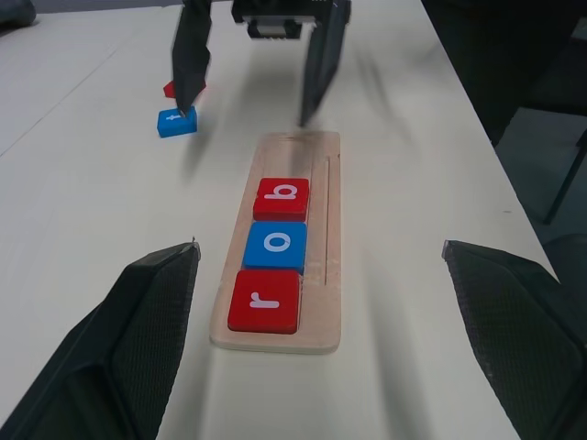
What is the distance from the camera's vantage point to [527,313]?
6.9 centimetres

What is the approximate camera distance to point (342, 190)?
0.22 m

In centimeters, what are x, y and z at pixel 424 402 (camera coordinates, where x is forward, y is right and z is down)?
(13.6, 5.0, 6.9)

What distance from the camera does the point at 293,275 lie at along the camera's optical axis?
0.17m

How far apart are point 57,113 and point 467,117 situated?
0.34m

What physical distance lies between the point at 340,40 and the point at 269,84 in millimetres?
129

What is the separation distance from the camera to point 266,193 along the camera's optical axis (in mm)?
202

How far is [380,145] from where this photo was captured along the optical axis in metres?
0.25

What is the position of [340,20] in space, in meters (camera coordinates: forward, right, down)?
(0.209, 0.028, -0.119)

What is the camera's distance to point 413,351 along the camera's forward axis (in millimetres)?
150

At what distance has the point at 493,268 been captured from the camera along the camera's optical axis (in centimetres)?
8.0

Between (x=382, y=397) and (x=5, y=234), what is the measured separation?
227 millimetres

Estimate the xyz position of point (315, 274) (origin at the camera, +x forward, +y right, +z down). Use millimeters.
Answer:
(173, 10, 25)

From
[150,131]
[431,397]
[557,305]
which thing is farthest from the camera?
[150,131]

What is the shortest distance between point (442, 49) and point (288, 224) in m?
0.29

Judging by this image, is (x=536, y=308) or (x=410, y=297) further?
(x=410, y=297)

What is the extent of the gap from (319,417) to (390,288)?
2.64 inches

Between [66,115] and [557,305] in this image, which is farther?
[66,115]

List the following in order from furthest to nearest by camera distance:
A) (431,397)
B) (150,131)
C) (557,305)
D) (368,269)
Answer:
(150,131)
(368,269)
(431,397)
(557,305)

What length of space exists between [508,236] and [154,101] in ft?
0.97

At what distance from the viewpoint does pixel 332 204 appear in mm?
207

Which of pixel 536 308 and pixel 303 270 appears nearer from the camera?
pixel 536 308

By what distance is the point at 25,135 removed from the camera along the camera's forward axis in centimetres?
29.2
